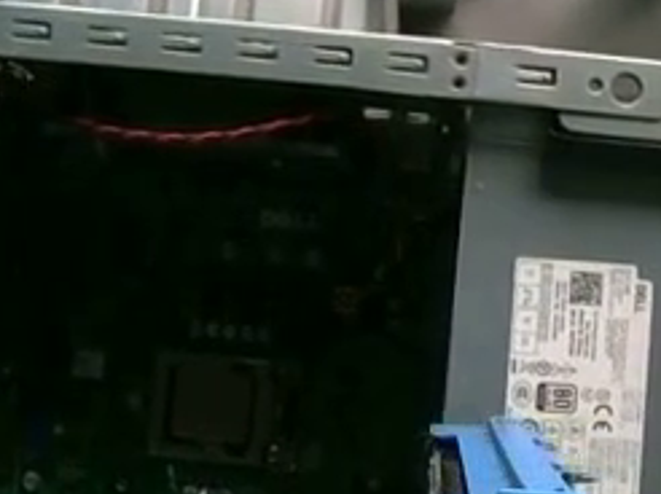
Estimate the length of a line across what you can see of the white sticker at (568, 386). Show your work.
Real size ≈ 4.1 cm
Opposite edges: (509, 382), (643, 392)
Size in the image = √((643 − 509)² + (392 − 382)²) = 134 px
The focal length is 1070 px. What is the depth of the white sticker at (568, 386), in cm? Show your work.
Depth = focal length × real size / size in the image = 1070 × 4.1 / 134 = 32.7 cm
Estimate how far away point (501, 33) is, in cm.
47.8
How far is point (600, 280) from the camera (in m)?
0.325
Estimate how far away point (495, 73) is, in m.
0.311
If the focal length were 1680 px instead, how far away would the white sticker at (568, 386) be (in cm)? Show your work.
Depth = focal length × real size / size in the image = 1680 × 4.1 / 134 = 51.4 cm
